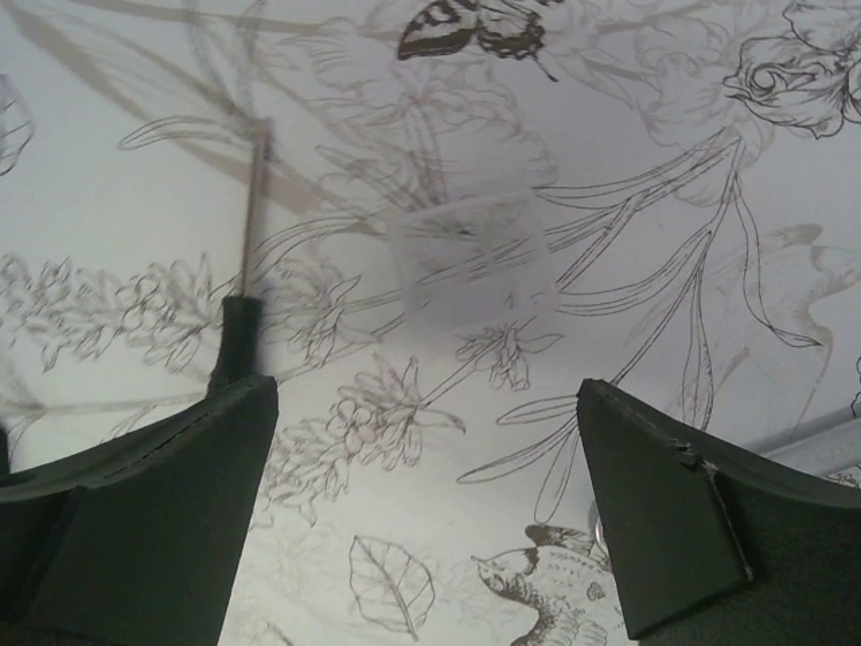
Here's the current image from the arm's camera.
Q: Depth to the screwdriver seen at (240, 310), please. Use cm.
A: 20.7 centimeters
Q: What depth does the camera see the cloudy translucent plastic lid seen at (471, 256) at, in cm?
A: 21.9 centimeters
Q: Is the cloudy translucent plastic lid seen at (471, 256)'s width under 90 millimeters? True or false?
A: true
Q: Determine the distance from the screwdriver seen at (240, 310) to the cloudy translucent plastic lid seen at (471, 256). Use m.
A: 0.095 meters
